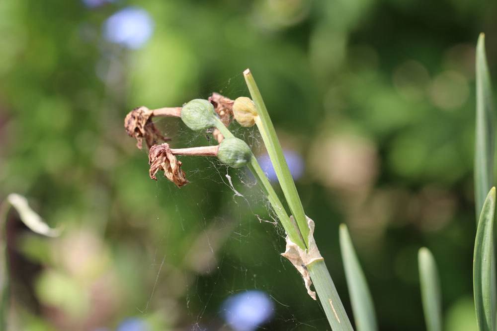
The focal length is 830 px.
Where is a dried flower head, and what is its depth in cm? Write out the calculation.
Pixel: (221, 112)
Endpoints: (221, 95), (221, 140)
Apparent span = 140 − 95 = 45 px
Physical span ≈ 1.4 cm
Distance from the camera = focal length × physical span / apparent span = 830 × 1.4 / 45 = 25.8 cm
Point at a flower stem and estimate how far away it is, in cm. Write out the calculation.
Pixel: (278, 157)
Endpoints: (245, 70), (307, 244)
Apparent span = √((307 − 245)² + (244 − 70)²) = 185 px
Physical span ≈ 4.8 cm
Distance from the camera = focal length × physical span / apparent span = 830 × 4.8 / 185 = 21.5 cm
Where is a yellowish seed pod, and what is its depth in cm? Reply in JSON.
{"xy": [244, 111], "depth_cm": 23.2}
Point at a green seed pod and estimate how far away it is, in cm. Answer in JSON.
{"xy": [199, 114], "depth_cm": 23.0}
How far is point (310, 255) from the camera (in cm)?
21.9
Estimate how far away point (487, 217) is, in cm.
21.9
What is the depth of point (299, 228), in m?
0.218
